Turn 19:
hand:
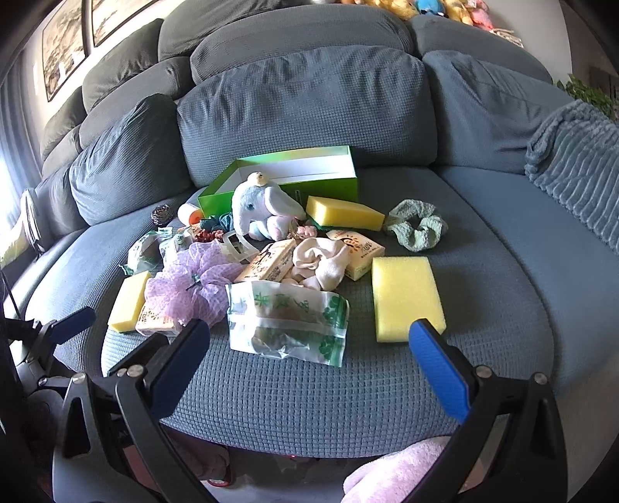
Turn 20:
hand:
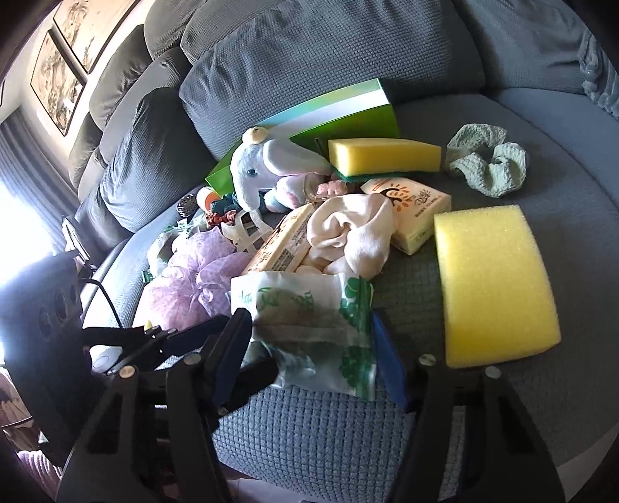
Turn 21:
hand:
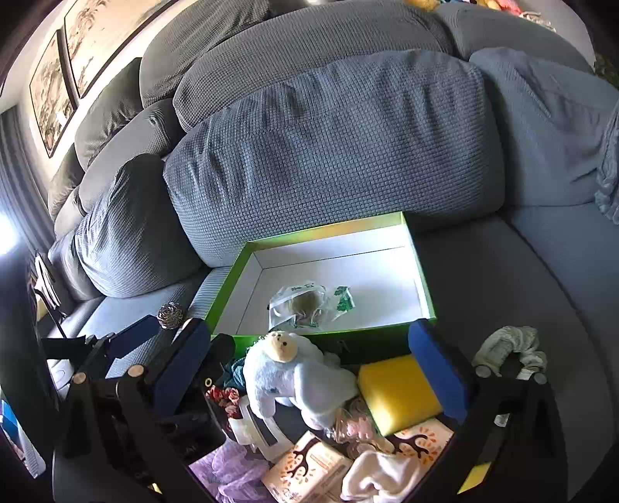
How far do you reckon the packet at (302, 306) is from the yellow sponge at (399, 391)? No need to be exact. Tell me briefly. They're about 16 cm apart.
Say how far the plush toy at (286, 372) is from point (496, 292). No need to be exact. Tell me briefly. roughly 28 cm
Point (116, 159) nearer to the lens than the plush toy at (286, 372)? no
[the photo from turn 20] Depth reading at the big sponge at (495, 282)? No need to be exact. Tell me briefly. It's roughly 9 cm from the lens.
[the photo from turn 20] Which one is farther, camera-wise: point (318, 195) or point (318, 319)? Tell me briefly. Probably point (318, 195).
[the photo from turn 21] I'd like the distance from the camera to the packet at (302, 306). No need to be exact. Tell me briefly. The camera is 28 cm from the packet at (302, 306).
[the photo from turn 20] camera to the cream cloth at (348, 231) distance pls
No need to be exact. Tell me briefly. I'd estimate 15 cm.
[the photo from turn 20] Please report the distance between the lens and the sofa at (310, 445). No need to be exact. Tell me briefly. Approximately 11 cm.
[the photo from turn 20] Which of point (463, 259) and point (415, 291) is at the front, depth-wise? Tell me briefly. Point (463, 259), it seems.
